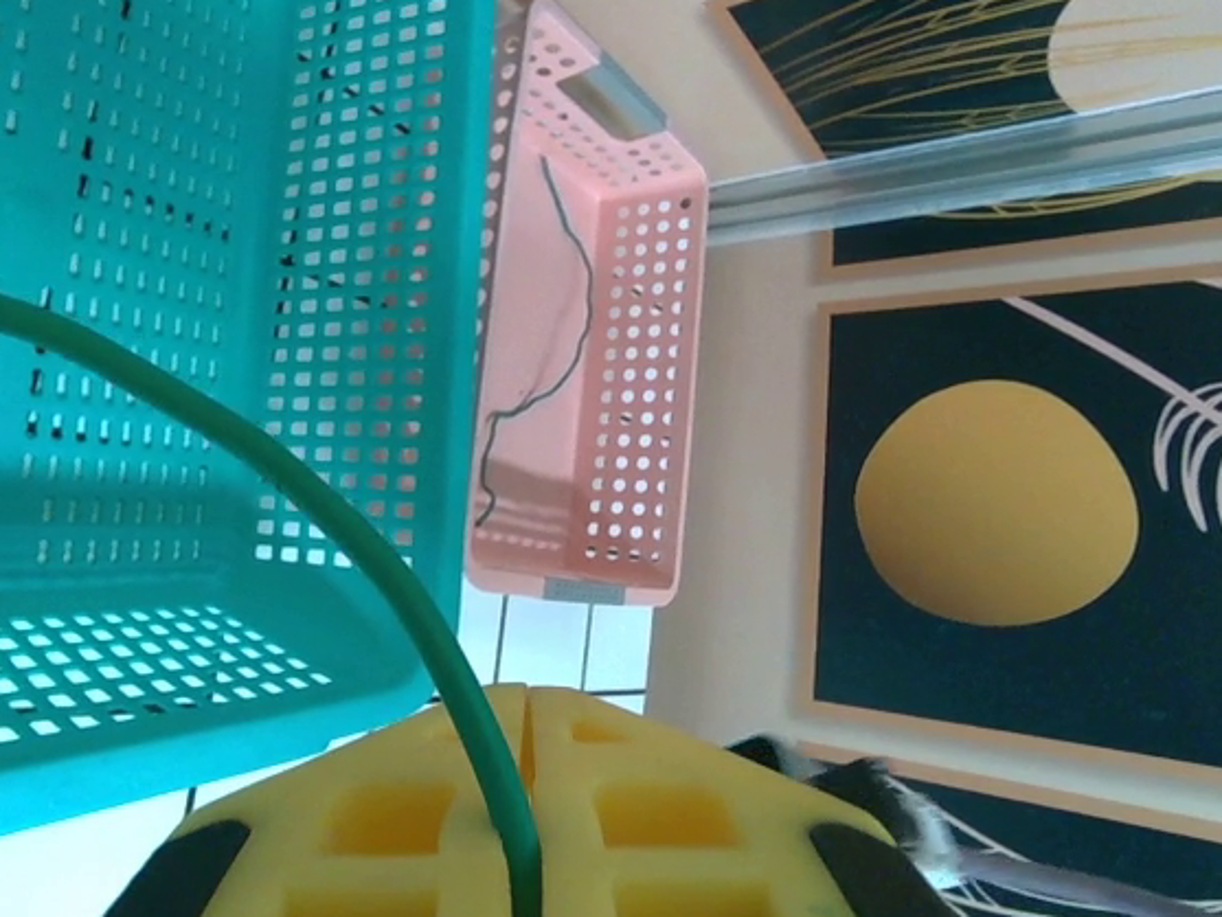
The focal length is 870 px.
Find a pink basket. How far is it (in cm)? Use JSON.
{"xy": [621, 382], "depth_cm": 58.7}
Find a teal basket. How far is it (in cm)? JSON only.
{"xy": [145, 538], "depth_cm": 34.2}
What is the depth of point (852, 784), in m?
0.210
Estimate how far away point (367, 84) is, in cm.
37.2
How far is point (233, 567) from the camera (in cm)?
36.6
